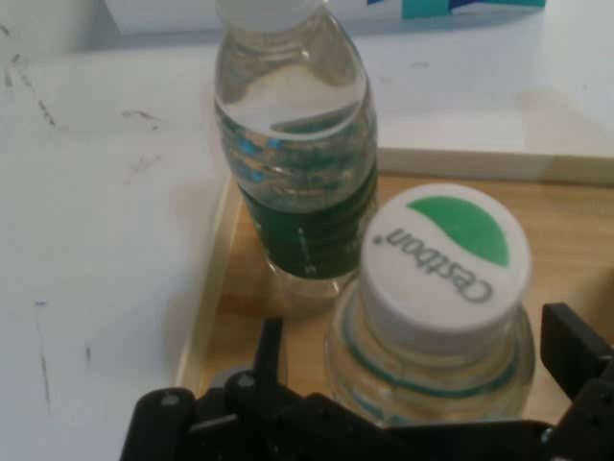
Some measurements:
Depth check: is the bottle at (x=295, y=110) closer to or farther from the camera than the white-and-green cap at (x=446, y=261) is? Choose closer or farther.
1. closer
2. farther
2
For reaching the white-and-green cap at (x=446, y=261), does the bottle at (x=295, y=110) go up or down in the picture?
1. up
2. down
2
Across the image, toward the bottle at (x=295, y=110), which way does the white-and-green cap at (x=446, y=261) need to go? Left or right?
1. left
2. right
1
